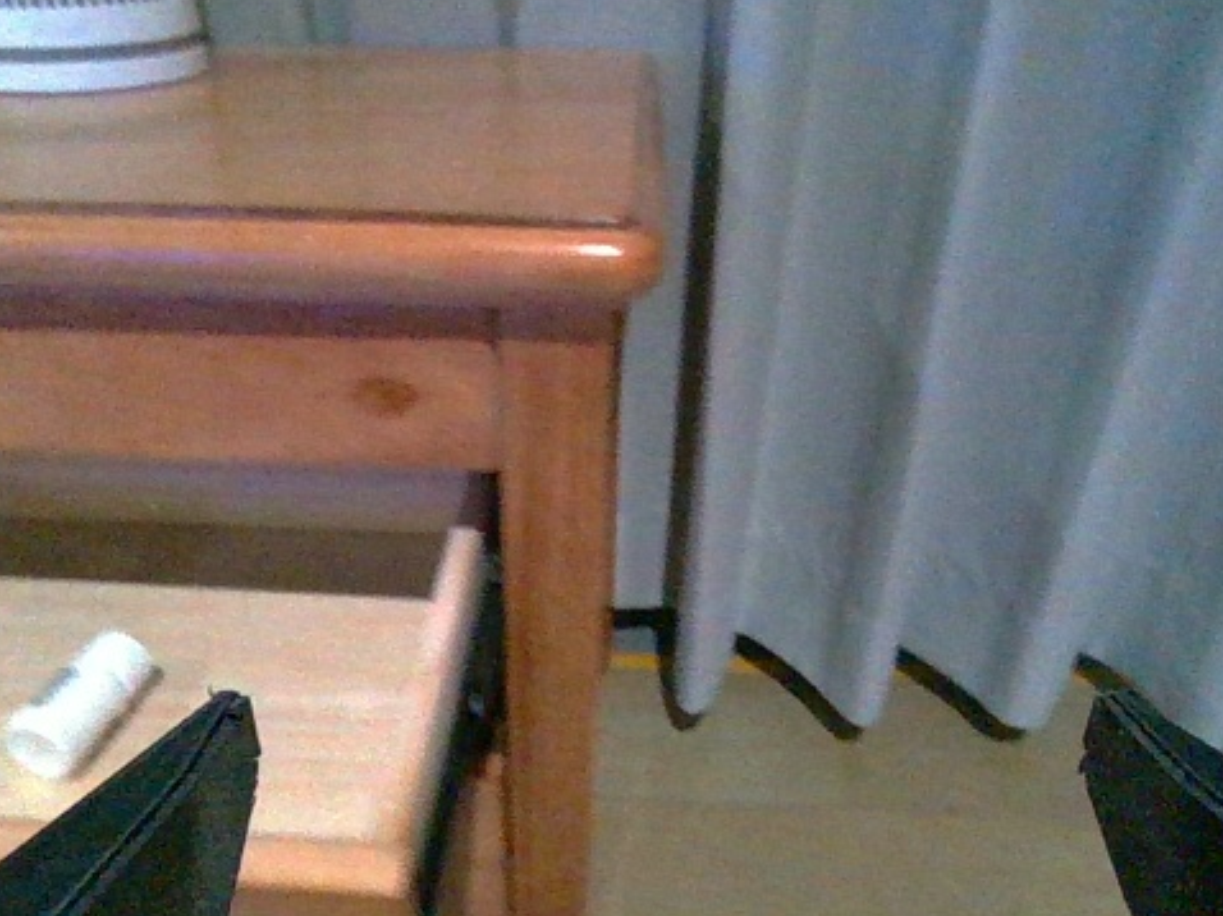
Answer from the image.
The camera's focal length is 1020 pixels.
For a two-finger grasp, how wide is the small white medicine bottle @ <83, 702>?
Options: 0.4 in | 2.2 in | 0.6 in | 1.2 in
1.2 in
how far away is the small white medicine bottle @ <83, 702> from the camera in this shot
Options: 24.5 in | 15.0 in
15.0 in
